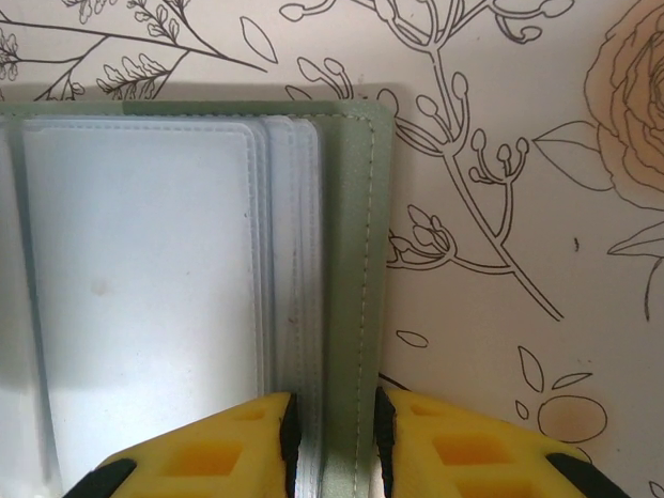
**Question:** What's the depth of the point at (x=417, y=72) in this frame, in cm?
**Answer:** 7.8 cm

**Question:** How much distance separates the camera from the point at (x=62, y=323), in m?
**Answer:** 0.099 m

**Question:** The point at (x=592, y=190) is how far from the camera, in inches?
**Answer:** 3.0 in

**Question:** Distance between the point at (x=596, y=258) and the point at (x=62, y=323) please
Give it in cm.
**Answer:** 11.7 cm

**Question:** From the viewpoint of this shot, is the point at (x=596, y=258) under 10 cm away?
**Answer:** Yes

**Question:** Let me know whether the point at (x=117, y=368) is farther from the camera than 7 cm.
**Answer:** Yes

